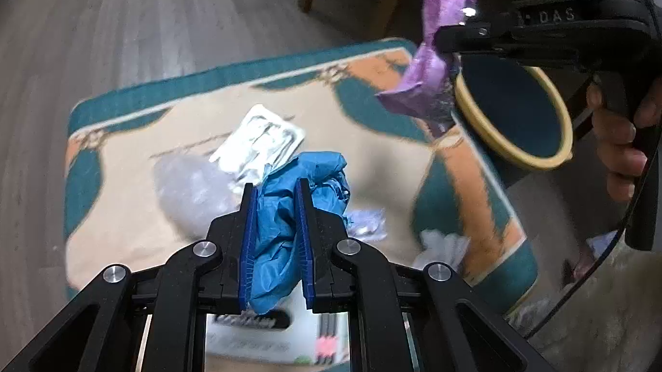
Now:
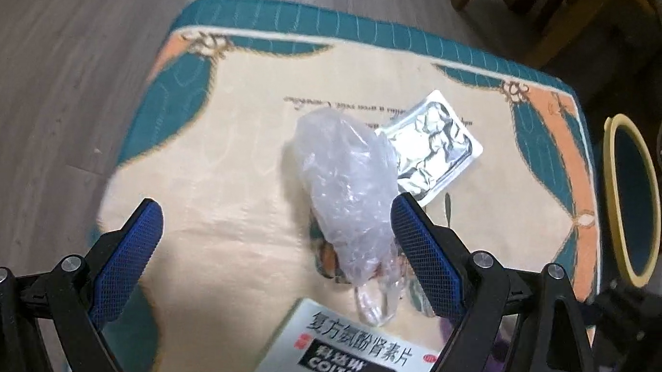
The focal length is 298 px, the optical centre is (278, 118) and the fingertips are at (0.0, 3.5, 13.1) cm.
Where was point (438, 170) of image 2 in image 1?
[266, 163]
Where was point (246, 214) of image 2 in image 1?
[148, 239]
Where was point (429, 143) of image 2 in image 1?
[253, 148]
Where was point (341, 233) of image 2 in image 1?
[194, 227]
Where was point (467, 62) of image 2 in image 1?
[281, 71]
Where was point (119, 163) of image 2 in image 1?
[66, 238]
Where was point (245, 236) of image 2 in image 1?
[152, 253]
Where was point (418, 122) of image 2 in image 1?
[242, 136]
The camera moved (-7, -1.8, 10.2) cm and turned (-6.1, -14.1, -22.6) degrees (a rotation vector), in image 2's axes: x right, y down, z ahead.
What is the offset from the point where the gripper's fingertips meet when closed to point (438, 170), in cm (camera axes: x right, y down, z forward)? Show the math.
Match in image 1: (266, 163)
Lens distortion: too large to triangulate
Estimated depth ≈ 19.9 cm
Right of the camera ≈ 12.0 cm
Down from the camera ≈ 3.9 cm
Offset = (right, down, depth) - fingertips = (12.0, 3.9, 19.9) - (0.0, 3.5, 13.1) = (12.0, 0.4, 6.8) cm
Between the fingers? no
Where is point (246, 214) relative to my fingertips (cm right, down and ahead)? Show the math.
Match in image 1: (148, 239)
Lens distortion: too large to triangulate
Estimated depth ≈ 18.8 cm
Right of the camera ≈ -2.2 cm
Down from the camera ≈ 6.4 cm
Offset = (right, down, depth) - fingertips = (-2.2, 6.4, 18.8) - (0.0, 3.5, 13.1) = (-2.2, 2.9, 5.7) cm
Between the fingers? no
